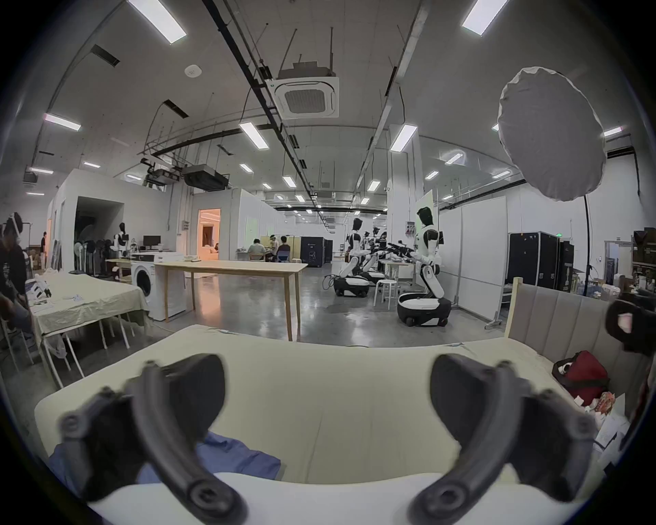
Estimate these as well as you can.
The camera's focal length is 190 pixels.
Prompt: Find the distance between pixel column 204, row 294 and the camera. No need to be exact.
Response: approx. 347 cm

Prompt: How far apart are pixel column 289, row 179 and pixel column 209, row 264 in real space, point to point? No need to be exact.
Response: approx. 590 cm

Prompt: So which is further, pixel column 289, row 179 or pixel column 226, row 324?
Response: pixel column 289, row 179

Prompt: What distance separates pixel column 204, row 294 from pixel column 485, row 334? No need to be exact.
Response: approx. 483 cm

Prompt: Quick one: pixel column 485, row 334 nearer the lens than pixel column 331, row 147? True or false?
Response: true

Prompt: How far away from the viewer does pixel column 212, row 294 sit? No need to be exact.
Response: approx. 355 cm

